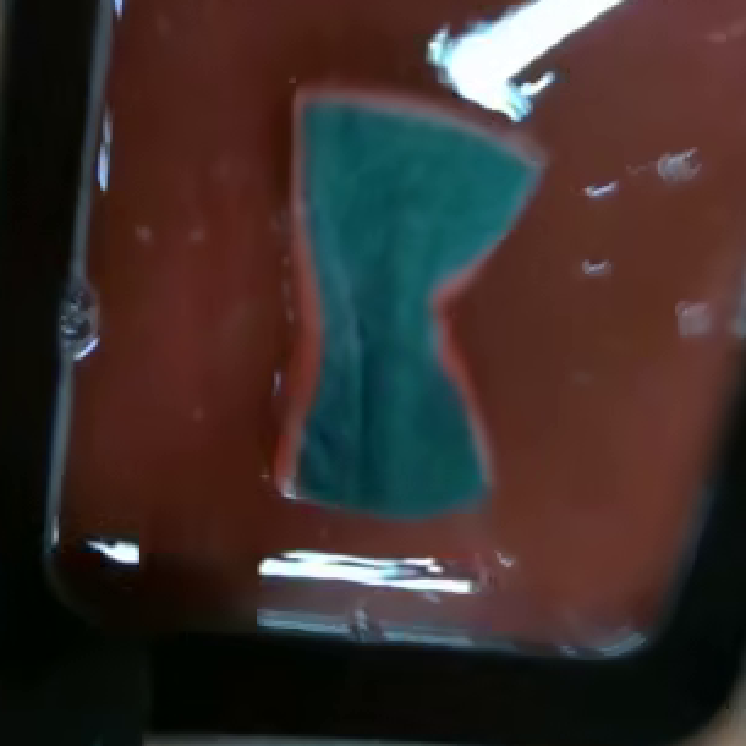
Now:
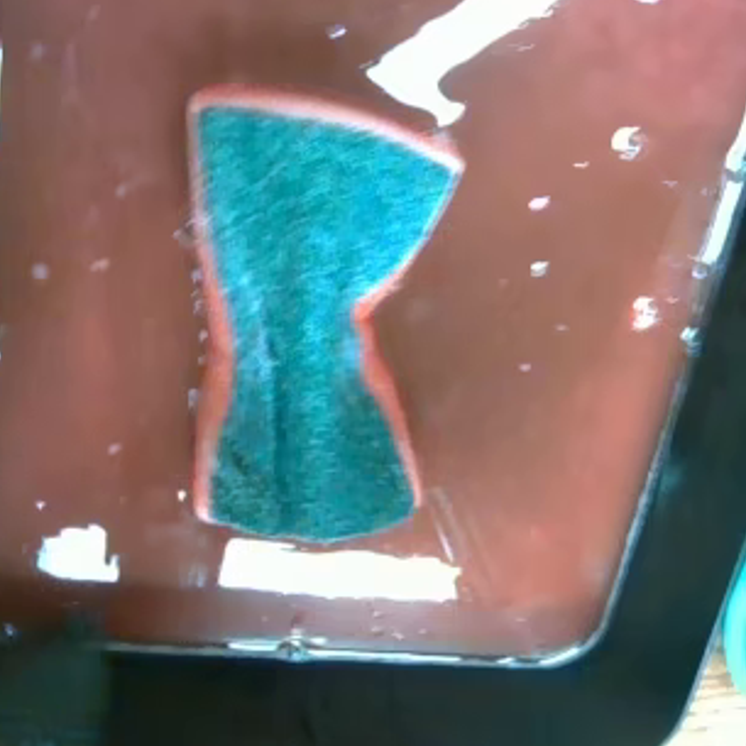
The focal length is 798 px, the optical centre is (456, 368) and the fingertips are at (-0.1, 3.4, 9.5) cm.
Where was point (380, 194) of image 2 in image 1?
[466, 186]
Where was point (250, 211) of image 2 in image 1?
[345, 200]
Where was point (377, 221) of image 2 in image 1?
[463, 212]
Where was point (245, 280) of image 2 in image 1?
[339, 265]
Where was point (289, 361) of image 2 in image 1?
[378, 342]
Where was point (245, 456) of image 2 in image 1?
[332, 433]
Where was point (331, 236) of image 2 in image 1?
[423, 224]
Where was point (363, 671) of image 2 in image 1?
[426, 656]
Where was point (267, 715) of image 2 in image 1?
[336, 693]
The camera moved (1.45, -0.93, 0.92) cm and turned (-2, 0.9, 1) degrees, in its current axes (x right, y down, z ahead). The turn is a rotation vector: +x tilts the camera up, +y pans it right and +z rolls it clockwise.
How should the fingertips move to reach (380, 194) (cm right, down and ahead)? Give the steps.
Match in image 1: (466, 186)
Lens distortion: small
With the camera's turn undone = (466, 186) rotated by (2, -0.9, -1) degrees = (450, 156)
Shift in x = 450 - 380 = 70 px
Pixels from centre = 450 - 456 = -6 px
Depth = (focal length * move right - pixels from centre * move ahead) / shift = (798 * 1.45 - (-6) * 0.92) / 70 = (1157.1 - (-5.52)) / 70 = 1162.62 / 70 = 16.6 cm
Right of the camera = (x - centre x) * depth / focal length = (380 - 456) * 16.6 / 798 = -1.6 cm
Down from the camera = (y - centre y) * depth / focal length = (194 - 368) * 16.6 / 798 = -3.6 cm
Offset = (right, down, depth) - fingertips = (-1.6, -3.6, 16.6) - (-0.1, 3.4, 9.5) = (-1.5, -7.0, 7.1) cm
Would closing now pinch that exact spot? no
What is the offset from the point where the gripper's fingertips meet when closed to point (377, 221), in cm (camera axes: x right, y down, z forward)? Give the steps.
Match in image 1: (463, 212)
Lens distortion: small
With the camera's turn undone = (463, 212) rotated by (2, -0.9, -1) degrees = (447, 183)
Shift in x = 447 - 377 = 70 px
Pixels from centre = 447 - 456 = -9 px
Depth = (focal length * move right - pixels from centre * move ahead) / shift = (798 * 1.45 - (-9) * 0.92) / 70 = (1157.1 - (-8.28)) / 70 = 1165.38 / 70 = 16.6 cm
Right of the camera = (x - centre x) * depth / focal length = (377 - 456) * 16.6 / 798 = -1.6 cm
Down from the camera = (y - centre y) * depth / focal length = (221 - 368) * 16.6 / 798 = -3.1 cm
Offset = (right, down, depth) - fingertips = (-1.6, -3.1, 16.6) - (-0.1, 3.4, 9.5) = (-1.5, -6.5, 7.1) cm
Would closing now pinch that exact spot? no
